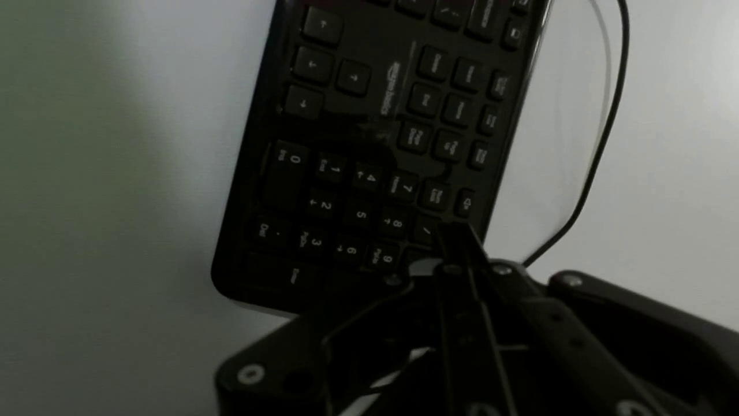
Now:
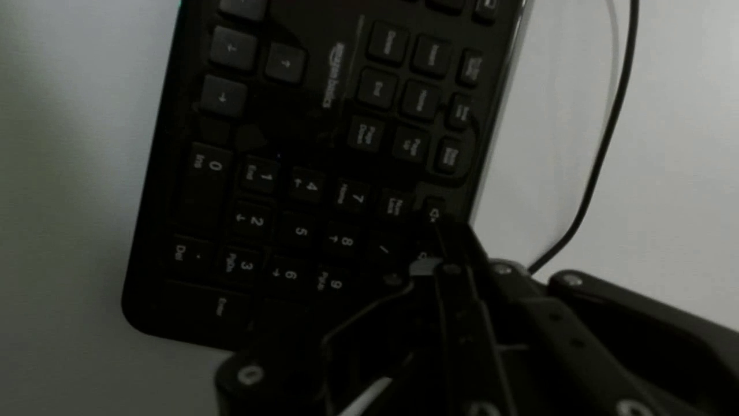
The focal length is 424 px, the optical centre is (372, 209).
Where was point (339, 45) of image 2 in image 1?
[396, 64]
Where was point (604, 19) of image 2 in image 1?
[599, 47]
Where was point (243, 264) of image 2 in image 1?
[314, 241]
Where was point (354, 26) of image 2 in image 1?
[408, 49]
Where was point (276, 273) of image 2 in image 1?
[340, 248]
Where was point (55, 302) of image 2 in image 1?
[154, 271]
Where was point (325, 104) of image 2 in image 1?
[383, 111]
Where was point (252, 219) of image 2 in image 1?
[322, 204]
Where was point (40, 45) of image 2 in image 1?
[154, 58]
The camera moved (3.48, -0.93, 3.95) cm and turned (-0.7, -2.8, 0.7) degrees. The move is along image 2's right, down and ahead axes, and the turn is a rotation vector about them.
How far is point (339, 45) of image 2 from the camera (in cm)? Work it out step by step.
Match in image 1: (396, 64)
Lens distortion: small
Without the rotation = (396, 64) rotated by (0.7, 2.8, -0.7) degrees = (415, 57)
Shift in x = 415 − 339 = 76 px
Pixels from centre = 415 − 372 = 43 px
Depth = (focal length × move right − pixels from centre × move ahead) / shift = (424 × 3.48 − 43 × 3.95) / 76 = (1475.52 − 169.85) / 76 = 1305.67 / 76 = 17.2 cm
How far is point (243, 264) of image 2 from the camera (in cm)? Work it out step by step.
Match in image 1: (314, 241)
Lens distortion: small
Without the rotation = (314, 241) rotated by (0.7, 2.8, -0.7) degrees = (335, 236)
Shift in x = 335 − 243 = 92 px
Pixels from centre = 335 − 372 = -37 px
Depth = (focal length × move right − pixels from centre × move ahead) / shift = (424 × 3.48 − (-37) × 3.95) / 92 = (1475.52 − (-146.15)) / 92 = 1621.67 / 92 = 17.6 cm
